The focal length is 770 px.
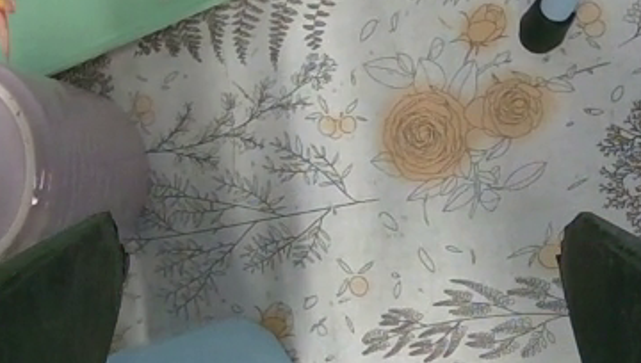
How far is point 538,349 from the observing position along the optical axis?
1.096 feet

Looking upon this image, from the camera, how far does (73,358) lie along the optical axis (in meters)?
0.126

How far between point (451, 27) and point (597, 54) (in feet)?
0.216

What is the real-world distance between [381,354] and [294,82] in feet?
0.447

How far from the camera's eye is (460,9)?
34.8 centimetres

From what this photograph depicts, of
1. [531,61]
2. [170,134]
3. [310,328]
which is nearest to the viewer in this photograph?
[531,61]

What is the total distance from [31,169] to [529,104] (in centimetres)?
21.7

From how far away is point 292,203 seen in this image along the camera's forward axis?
14.86 inches

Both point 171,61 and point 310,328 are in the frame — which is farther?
point 171,61

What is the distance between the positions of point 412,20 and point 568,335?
6.18 inches

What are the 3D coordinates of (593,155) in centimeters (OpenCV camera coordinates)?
(11.7, -1.1, 32.6)

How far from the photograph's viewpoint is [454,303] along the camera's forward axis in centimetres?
34.8

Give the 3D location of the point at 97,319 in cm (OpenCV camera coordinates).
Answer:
(-3.9, 2.4, 13.7)

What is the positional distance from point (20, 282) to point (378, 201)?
0.263 meters

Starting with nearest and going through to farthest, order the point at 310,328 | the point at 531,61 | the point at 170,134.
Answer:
the point at 531,61 < the point at 310,328 < the point at 170,134

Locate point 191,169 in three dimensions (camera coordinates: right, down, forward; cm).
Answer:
(-6.6, -0.6, 39.9)

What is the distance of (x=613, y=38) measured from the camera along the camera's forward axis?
323 mm

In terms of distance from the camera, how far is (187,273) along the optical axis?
398 millimetres

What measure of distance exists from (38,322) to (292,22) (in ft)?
0.937

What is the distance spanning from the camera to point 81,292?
130 millimetres

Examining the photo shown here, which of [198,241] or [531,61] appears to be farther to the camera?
[198,241]

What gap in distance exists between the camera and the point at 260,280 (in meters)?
0.383
